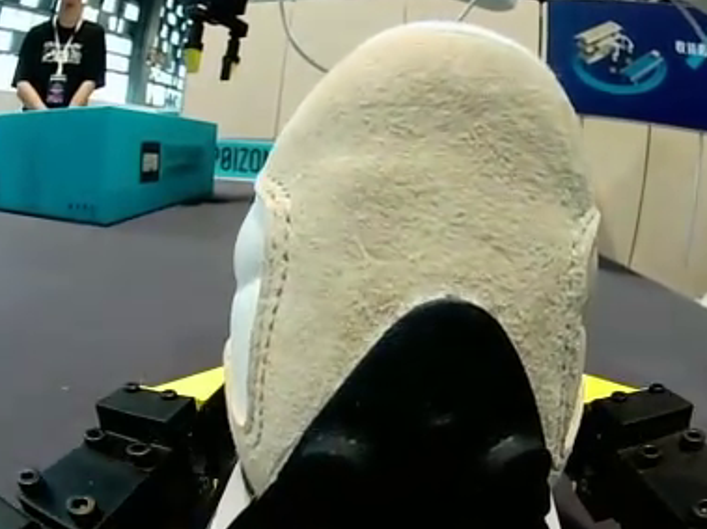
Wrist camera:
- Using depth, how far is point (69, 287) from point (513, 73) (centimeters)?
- 29cm
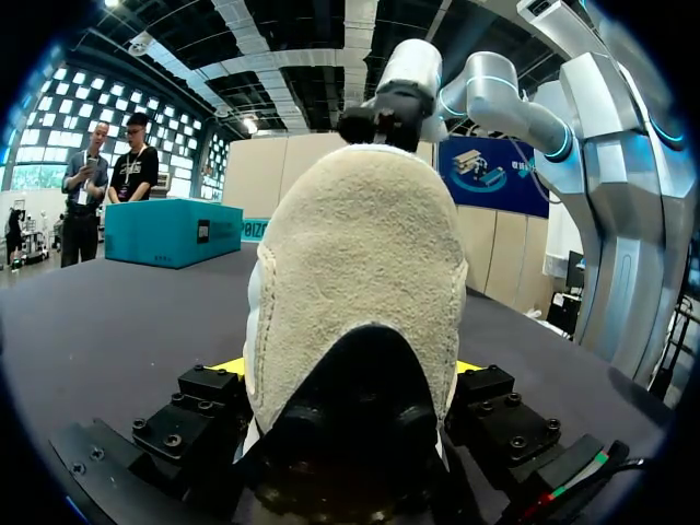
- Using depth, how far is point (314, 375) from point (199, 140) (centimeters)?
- 824cm
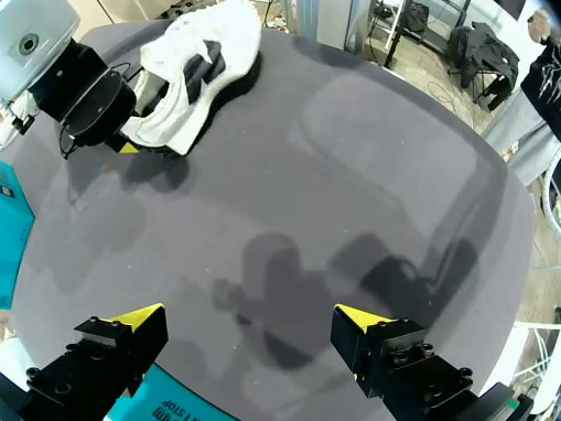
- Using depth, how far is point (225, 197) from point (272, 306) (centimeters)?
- 15cm
